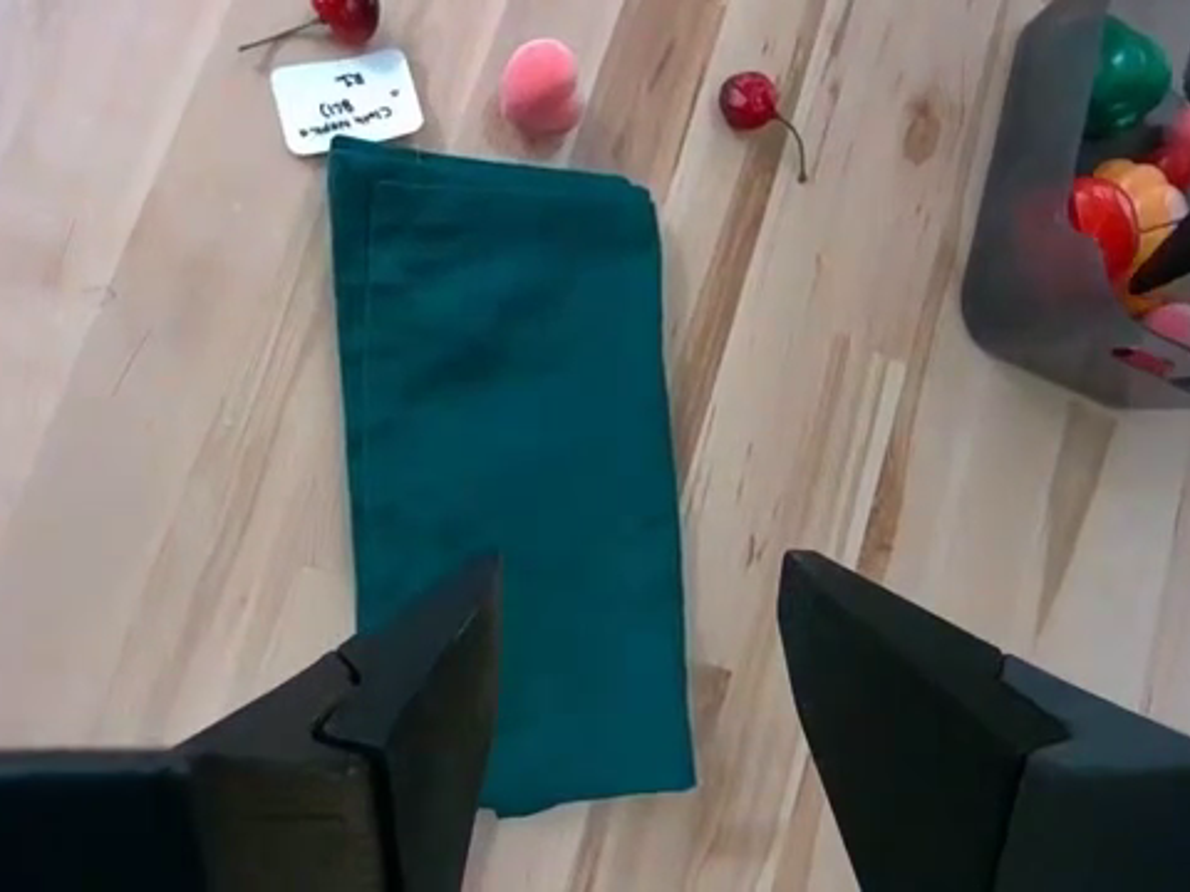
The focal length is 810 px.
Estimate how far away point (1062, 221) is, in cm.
32.4
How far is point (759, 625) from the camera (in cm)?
33.6
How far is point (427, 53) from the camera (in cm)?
30.9
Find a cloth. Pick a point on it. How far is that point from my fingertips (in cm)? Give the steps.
Where the fingertips would meet: at (657, 594), depth ≈ 11.0 cm
Cloth: at (509, 447), depth ≈ 30.0 cm
Ahead = object depth − fingertip depth = 30.0 − 11.0 = 19.0 cm
Right of the fingertips ≈ -3.7 cm
Down from the fingertips ≈ -2.1 cm
Total distance = √(ahead² + right² + down²) = √(19.0² + (-3.7)² + (-2.1)²) = 19.5 cm
